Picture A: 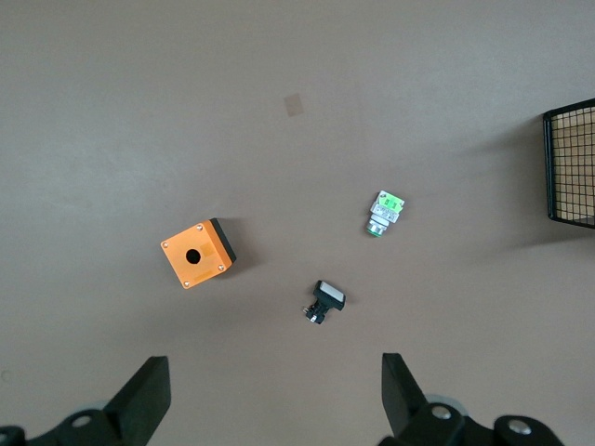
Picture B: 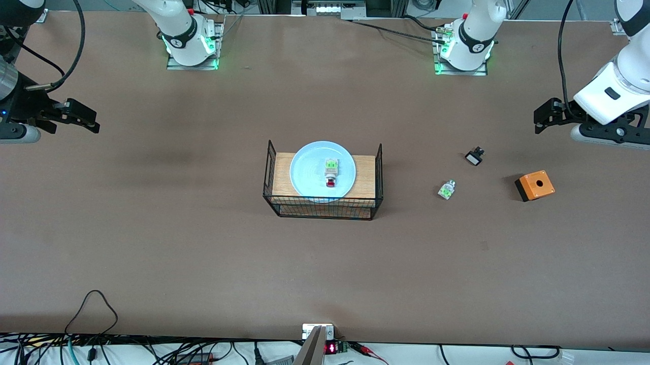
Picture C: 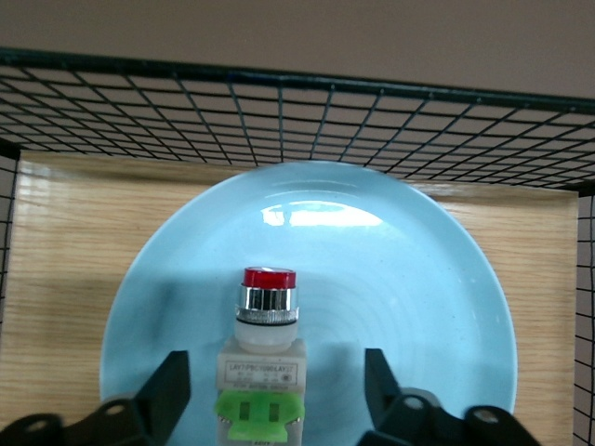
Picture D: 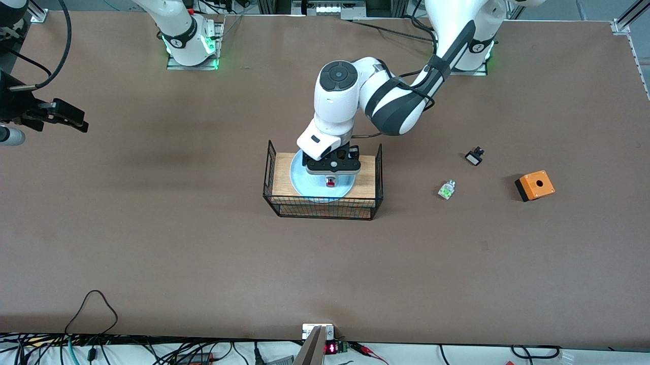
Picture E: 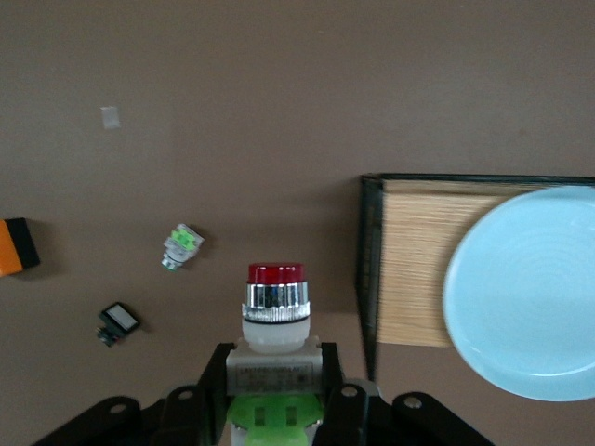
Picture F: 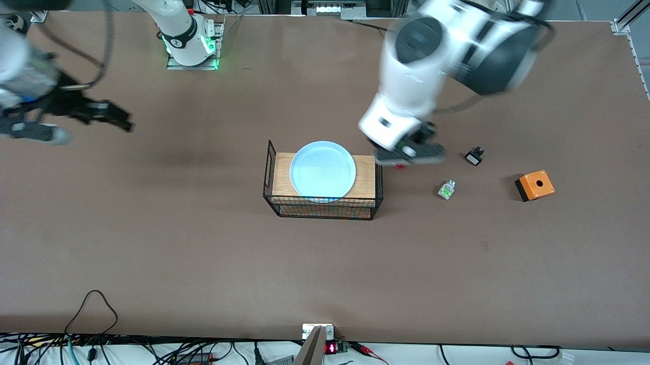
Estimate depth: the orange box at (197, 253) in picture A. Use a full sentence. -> The orange box at (197, 253) in picture A appears at a camera distance of 52.2 cm.
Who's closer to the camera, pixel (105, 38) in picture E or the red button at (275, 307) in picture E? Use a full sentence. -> Measured from the camera, the closer of pixel (105, 38) in picture E and the red button at (275, 307) in picture E is the red button at (275, 307) in picture E.
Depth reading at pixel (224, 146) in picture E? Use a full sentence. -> The camera sees pixel (224, 146) in picture E at a depth of 49.0 cm.
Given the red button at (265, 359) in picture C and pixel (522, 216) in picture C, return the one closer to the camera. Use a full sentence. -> Measured from the camera, the closer of the red button at (265, 359) in picture C and pixel (522, 216) in picture C is the red button at (265, 359) in picture C.
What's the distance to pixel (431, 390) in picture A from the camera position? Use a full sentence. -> Pixel (431, 390) in picture A lies at roughly 58.9 cm from the camera.
